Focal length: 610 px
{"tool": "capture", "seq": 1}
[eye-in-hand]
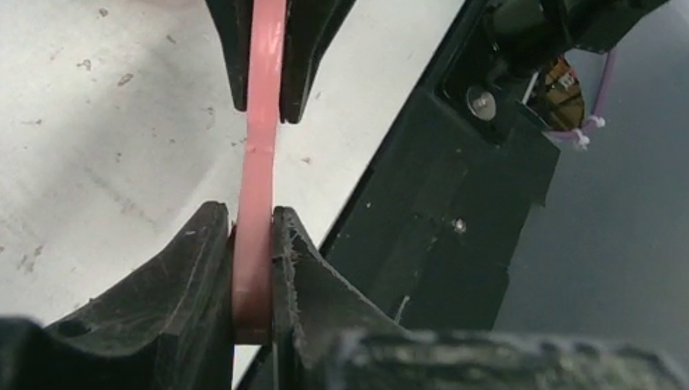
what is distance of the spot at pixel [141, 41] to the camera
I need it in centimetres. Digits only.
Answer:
35.1
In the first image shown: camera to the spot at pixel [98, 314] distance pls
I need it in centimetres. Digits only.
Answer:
7.8
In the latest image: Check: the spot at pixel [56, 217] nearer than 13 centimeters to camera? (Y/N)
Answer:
N
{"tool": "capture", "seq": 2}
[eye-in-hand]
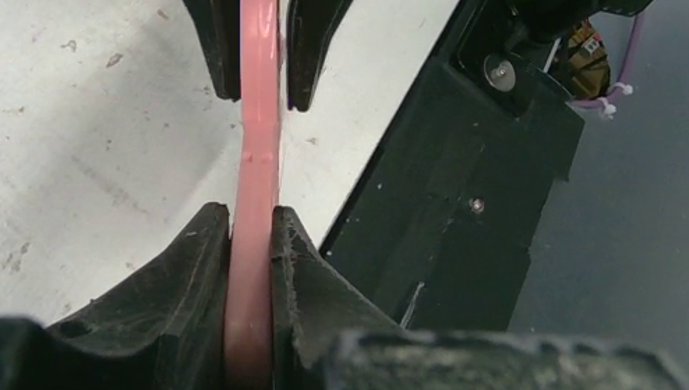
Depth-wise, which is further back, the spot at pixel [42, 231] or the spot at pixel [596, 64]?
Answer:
spot at pixel [596, 64]
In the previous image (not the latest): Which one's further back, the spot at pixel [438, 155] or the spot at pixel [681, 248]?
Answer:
spot at pixel [681, 248]
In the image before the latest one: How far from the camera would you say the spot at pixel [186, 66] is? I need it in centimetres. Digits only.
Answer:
36.3
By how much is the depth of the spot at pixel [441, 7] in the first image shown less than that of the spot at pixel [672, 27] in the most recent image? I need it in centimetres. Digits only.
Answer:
9.8
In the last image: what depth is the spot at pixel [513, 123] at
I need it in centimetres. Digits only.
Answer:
45.9
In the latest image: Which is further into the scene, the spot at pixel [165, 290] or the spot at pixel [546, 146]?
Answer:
spot at pixel [546, 146]
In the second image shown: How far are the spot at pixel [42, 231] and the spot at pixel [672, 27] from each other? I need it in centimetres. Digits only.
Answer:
59.0
